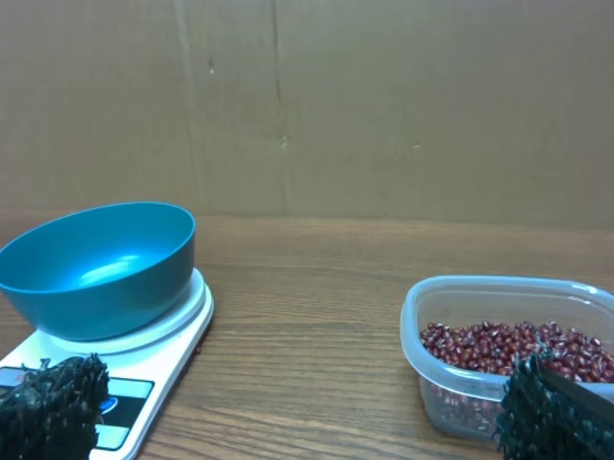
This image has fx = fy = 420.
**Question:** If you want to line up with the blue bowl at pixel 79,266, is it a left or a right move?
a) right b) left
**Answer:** b) left

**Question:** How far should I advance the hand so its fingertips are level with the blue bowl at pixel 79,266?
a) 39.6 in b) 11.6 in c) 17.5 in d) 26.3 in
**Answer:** b) 11.6 in

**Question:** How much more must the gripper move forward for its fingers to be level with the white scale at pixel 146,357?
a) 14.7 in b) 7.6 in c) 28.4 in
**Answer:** b) 7.6 in

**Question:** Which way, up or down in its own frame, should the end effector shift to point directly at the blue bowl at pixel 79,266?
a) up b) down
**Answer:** b) down

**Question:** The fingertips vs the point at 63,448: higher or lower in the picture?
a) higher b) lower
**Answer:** a) higher

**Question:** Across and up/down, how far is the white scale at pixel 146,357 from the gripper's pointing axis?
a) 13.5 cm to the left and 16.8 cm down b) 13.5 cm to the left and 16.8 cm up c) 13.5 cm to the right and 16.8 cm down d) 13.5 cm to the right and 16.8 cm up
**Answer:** a) 13.5 cm to the left and 16.8 cm down

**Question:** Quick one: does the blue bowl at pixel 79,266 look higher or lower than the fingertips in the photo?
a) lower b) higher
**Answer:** b) higher

